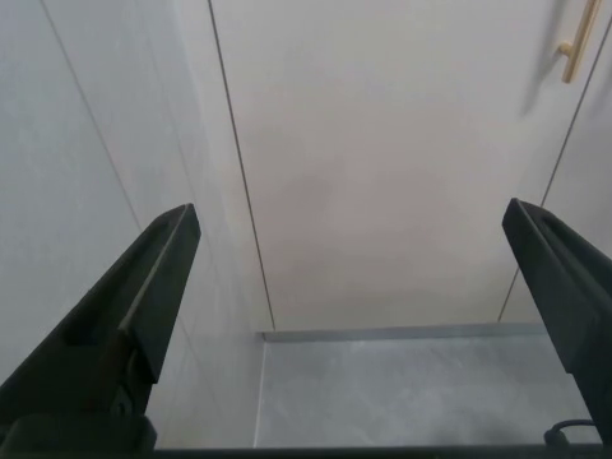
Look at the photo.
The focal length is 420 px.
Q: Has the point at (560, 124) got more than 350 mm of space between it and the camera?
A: Yes
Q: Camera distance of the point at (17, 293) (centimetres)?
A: 20.8 cm
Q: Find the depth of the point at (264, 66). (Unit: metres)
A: 0.428 m
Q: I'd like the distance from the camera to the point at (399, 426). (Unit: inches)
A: 27.2 in
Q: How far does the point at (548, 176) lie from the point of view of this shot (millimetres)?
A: 520 mm
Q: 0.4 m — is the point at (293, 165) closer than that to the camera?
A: No
